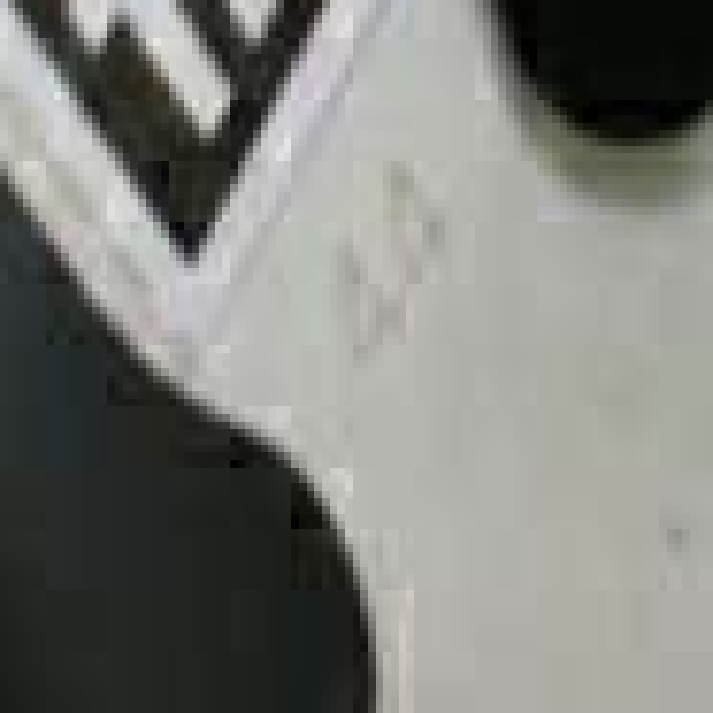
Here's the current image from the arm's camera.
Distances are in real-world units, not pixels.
**Question:** Distance from the spot at (x=394, y=425) to the spot at (x=640, y=417)? Use a full sentence.
**Answer:** The estimated distance from the spot at (x=394, y=425) to the spot at (x=640, y=417) is 1.7 cm.

**Question:** Camera distance of the spot at (x=640, y=417)? Use a full sentence.
**Answer:** The spot at (x=640, y=417) is at a depth of 8.2 cm.

**Question:** Depth estimate for the spot at (x=264, y=118), please. Use a full sentence.
**Answer:** The spot at (x=264, y=118) appears at a camera distance of 8.4 cm.

**Question:** Is the spot at (x=663, y=640) less than 20 cm out from the lens? Answer yes or no.
**Answer:** Yes.

**Question:** Checking: how far is the spot at (x=341, y=26) from the spot at (x=310, y=19)? Use a full sentence.
**Answer:** The straight-line distance between the spot at (x=341, y=26) and the spot at (x=310, y=19) is 0.2 cm.

**Question:** Give an estimate of the distance between the spot at (x=264, y=118) and the spot at (x=663, y=640). Use a full sentence.
**Answer:** The spot at (x=264, y=118) and the spot at (x=663, y=640) are 3.5 cm apart.

**Question:** I'd like the distance from the camera to the spot at (x=394, y=425). Use a full sentence.
**Answer:** Looking through the camera, the spot at (x=394, y=425) is about 8.6 cm away.

**Question:** depth of the spot at (x=341, y=26)
Use a full sentence.
**Answer:** Looking through the camera, the spot at (x=341, y=26) is about 8.2 cm away.

